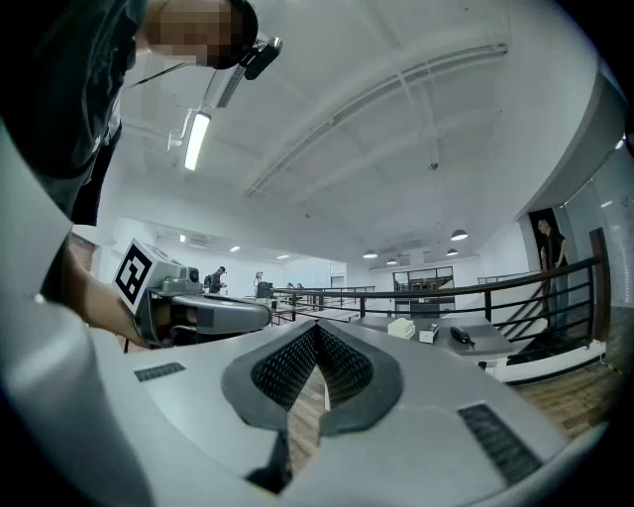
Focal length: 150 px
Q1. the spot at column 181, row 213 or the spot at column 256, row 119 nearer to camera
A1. The spot at column 256, row 119.

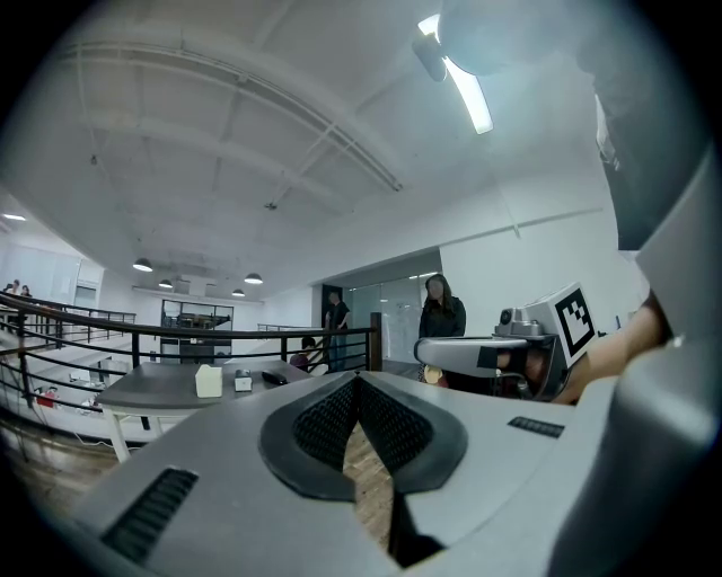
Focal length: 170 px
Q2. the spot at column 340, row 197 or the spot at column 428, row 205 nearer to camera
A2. The spot at column 428, row 205.

